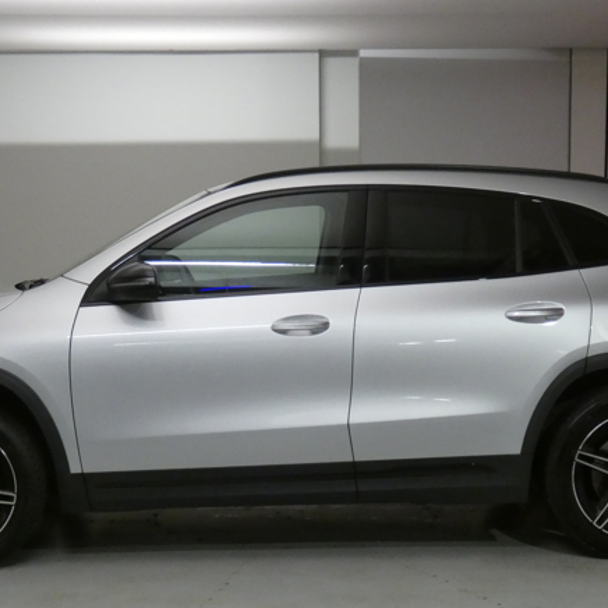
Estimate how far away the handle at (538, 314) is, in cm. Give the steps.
Opposite edges: (505, 312), (564, 312)
Physical span ≈ 23.5 cm
Span in pixels = 564 − 505 = 59 px
Focal length ≈ 1380 px
Distance from the camera = focal length × physical span / span in pixels = 1380 × 23.5 / 59 = 549.7 cm
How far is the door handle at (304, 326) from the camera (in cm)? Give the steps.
Opposite edges: (271, 325), (330, 325)
Physical span ≈ 23.0 cm
Span in pixels = 330 − 271 = 59 px
Distance from the camera = focal length × physical span / span in pixels = 1380 × 23.0 / 59 = 538.0 cm
